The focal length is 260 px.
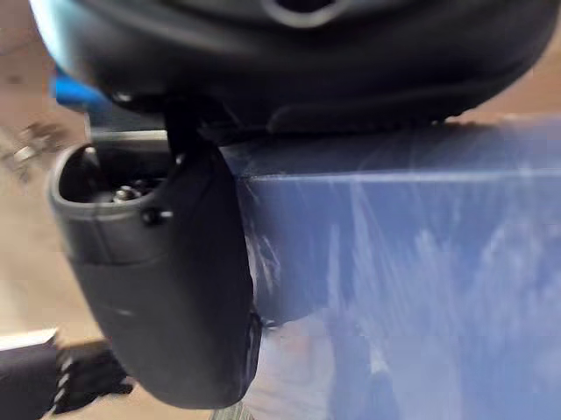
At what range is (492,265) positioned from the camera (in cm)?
6.5

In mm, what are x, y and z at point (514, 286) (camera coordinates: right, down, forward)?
(57, 18, 66)

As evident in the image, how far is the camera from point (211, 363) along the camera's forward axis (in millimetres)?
68

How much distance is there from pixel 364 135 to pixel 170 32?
4.8 centimetres

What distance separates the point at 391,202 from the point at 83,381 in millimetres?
359

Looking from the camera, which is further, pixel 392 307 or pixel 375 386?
pixel 375 386

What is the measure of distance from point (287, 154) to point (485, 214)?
0.051m

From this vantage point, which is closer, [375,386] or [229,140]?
[229,140]

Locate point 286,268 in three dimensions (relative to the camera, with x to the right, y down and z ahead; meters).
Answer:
(0.000, 0.018, 0.085)

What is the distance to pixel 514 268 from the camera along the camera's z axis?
0.208 ft

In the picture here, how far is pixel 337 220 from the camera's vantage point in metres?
0.071

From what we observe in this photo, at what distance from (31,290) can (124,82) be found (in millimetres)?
538

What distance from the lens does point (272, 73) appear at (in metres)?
0.047

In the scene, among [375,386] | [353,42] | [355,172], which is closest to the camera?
[353,42]

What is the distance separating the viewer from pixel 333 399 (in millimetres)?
116

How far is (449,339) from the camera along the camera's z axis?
0.268ft

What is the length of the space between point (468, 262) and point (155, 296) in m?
0.074

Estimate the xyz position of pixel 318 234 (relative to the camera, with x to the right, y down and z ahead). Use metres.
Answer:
(0.009, 0.006, 0.074)

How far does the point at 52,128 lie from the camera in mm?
429

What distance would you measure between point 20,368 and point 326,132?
33.0 cm

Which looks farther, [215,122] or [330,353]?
[330,353]

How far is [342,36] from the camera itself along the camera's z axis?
0.042 meters

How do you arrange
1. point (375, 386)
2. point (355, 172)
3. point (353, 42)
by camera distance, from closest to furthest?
point (353, 42), point (355, 172), point (375, 386)
